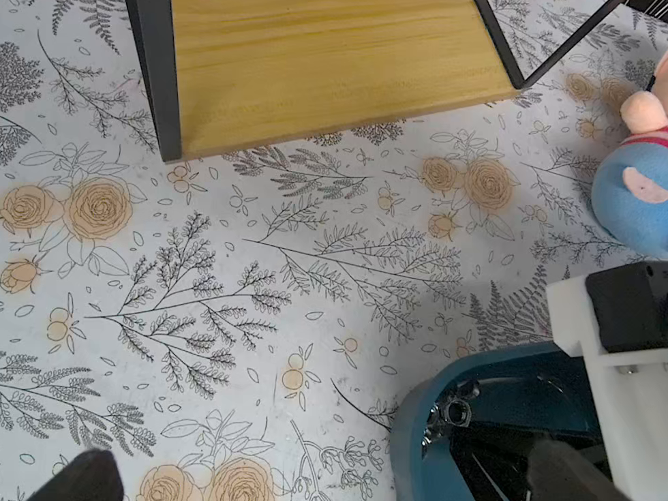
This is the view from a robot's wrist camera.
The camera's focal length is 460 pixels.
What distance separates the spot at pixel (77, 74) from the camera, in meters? about 0.291 meters
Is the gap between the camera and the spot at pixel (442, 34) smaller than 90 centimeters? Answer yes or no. yes
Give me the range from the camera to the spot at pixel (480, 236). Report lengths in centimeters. about 34.2 centimeters
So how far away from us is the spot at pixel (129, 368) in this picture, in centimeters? about 26.2 centimeters
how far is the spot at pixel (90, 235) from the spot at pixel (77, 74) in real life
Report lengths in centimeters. about 10.6 centimeters
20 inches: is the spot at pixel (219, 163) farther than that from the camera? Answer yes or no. no
